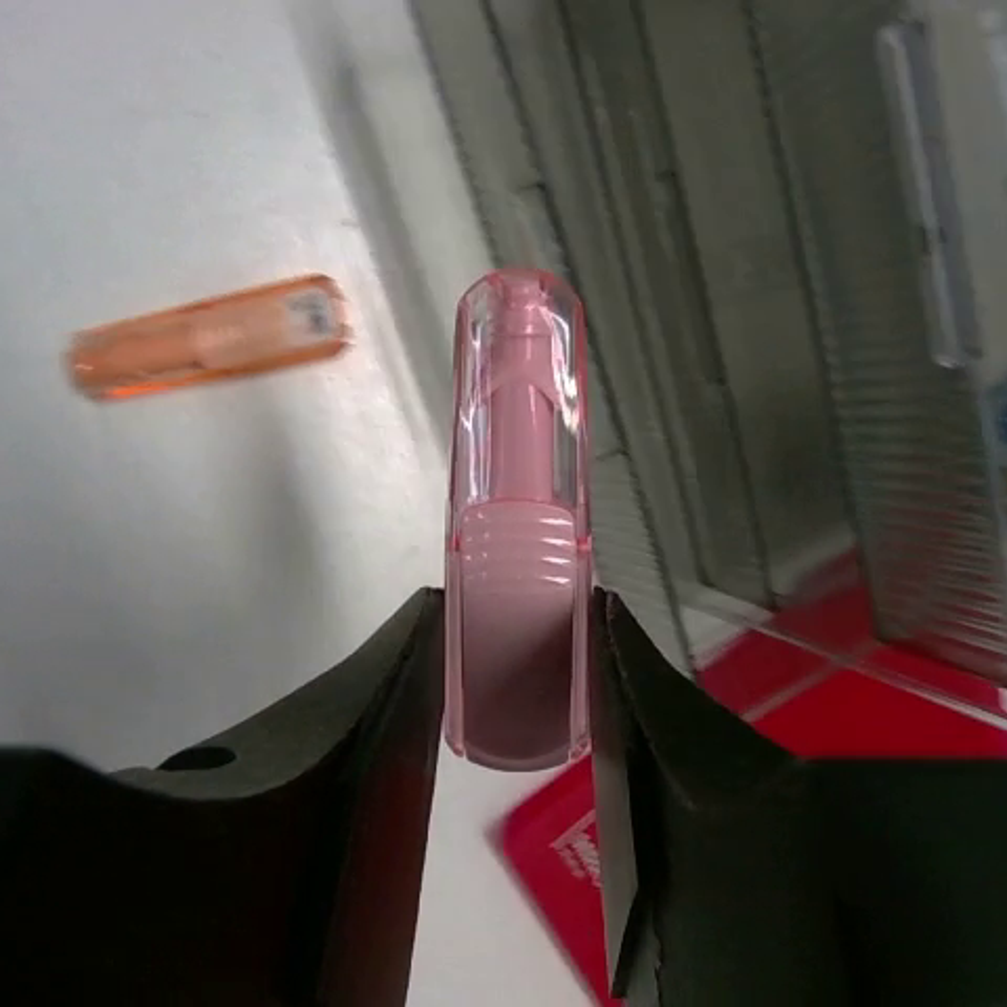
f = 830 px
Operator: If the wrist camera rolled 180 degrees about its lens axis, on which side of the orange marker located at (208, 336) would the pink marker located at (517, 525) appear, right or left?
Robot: Left
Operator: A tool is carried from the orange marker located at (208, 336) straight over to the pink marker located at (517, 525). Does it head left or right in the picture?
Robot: Right
